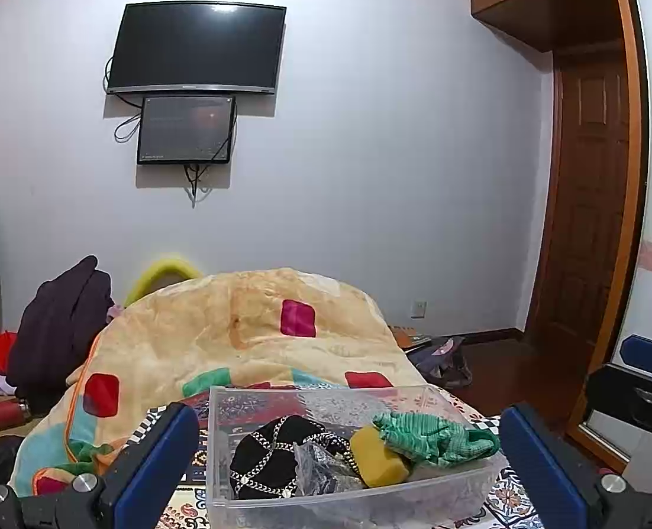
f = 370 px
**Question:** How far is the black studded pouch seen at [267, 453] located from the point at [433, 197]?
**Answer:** approx 1.75m

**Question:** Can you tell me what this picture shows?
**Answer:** A robot gripper's view of a bedroom shows a clear plastic bin of fabric items in front of a bed with a colourful blanket, with a screen mounted on the wall and a wooden door to the right.

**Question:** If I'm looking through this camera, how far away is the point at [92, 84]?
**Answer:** Depth: 1.21m.

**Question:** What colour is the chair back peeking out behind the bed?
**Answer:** It is bright yellow-green.

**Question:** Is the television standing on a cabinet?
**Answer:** No, it's mounted on the wall.

